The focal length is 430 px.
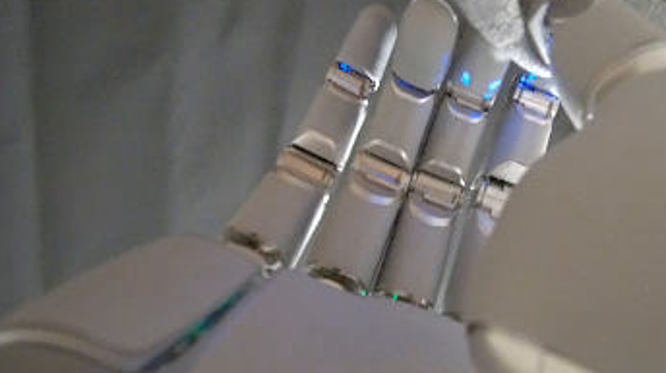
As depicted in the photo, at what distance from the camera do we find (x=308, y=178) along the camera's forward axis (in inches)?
4.56

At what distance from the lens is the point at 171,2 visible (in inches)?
16.98

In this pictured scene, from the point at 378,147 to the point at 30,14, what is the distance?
41.2cm

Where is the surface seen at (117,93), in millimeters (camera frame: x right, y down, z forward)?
(-189, -79, 460)

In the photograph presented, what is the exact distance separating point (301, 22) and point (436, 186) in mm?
372

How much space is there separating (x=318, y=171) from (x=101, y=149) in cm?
41.9

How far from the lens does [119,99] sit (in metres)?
0.462

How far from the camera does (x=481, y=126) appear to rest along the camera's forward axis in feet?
0.383

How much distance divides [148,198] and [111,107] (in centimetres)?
9.2

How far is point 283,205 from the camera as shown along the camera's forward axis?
0.112m

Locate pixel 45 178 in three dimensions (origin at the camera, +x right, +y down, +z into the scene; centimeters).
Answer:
(-25.9, -0.6, 48.6)

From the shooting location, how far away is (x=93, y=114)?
0.465 meters

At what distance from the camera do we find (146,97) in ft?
1.525

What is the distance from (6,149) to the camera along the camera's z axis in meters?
0.469

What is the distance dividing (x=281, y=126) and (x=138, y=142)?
0.438 ft

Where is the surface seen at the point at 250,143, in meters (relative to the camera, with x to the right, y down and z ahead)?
(-0.081, -0.042, 0.499)

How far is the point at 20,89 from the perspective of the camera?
1.473 feet

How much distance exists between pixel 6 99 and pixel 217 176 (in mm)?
173
